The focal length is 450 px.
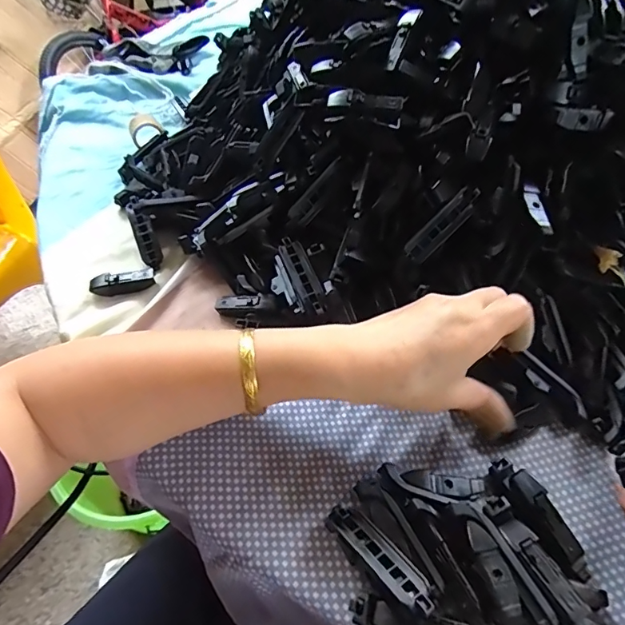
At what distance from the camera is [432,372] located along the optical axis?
0.253 meters

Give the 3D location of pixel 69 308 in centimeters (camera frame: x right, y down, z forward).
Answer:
(-20.2, -0.3, 37.7)

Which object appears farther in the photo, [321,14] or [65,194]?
[65,194]

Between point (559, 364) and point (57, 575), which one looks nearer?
point (559, 364)

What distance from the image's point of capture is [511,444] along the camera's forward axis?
0.309m

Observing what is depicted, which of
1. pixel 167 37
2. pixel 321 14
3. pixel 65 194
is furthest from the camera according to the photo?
pixel 167 37

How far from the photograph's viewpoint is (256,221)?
372 mm

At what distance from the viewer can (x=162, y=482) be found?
0.961 ft

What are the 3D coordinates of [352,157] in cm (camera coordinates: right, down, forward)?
(3.1, -12.0, 35.0)

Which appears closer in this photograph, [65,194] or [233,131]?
[233,131]

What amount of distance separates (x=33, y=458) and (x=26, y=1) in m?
2.432

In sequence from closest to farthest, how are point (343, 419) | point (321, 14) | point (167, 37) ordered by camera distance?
point (343, 419), point (321, 14), point (167, 37)

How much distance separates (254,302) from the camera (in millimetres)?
353

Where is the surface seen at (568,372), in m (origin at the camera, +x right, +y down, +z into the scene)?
(0.182, 0.043, 0.321)

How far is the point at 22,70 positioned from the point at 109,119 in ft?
5.488

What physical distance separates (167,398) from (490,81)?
31.4 cm

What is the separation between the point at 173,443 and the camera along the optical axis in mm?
303

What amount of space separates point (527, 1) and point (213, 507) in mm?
399

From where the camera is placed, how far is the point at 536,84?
1.056 feet

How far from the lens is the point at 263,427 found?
312 mm

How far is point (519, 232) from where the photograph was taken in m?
0.315

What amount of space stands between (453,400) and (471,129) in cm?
18.7

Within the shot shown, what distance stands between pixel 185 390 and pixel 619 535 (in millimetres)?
276
